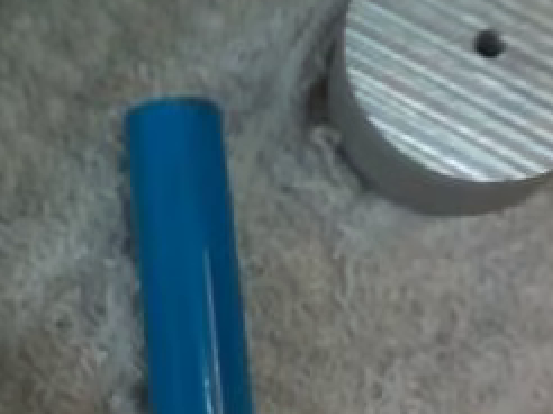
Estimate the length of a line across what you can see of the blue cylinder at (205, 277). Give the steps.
Actual span ~ 1.8 cm
Opposite edges: (142, 284), (240, 274)
Span in the image = sqrt((240 - 142)**2 + (284 - 274)**2) = 99 px
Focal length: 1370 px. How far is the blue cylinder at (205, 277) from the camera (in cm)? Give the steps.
Depth = focal length * actual span / span in the image = 1370 * 1.8 / 99 = 24.9 cm
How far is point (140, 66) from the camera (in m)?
0.266
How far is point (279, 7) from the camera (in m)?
0.268
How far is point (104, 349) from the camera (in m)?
0.255
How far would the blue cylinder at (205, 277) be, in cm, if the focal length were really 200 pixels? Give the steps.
Depth = focal length * actual span / span in the image = 200 * 1.8 / 99 = 3.6 cm
